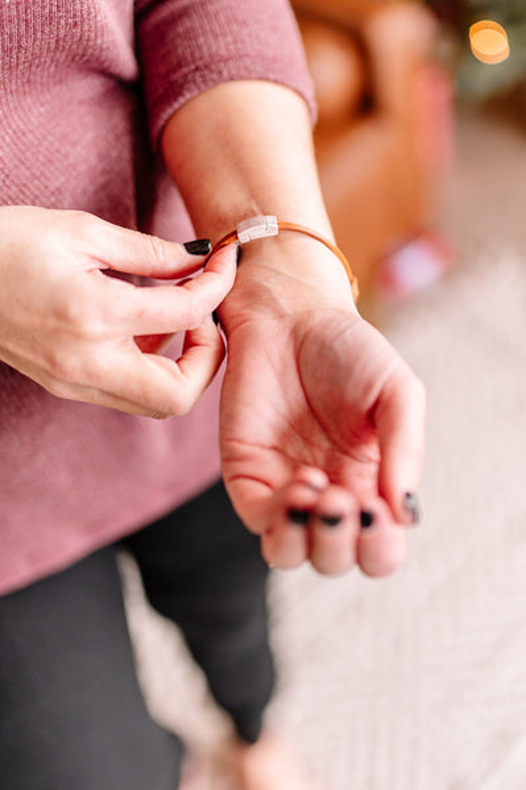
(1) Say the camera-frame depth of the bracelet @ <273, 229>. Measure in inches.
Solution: 21.4
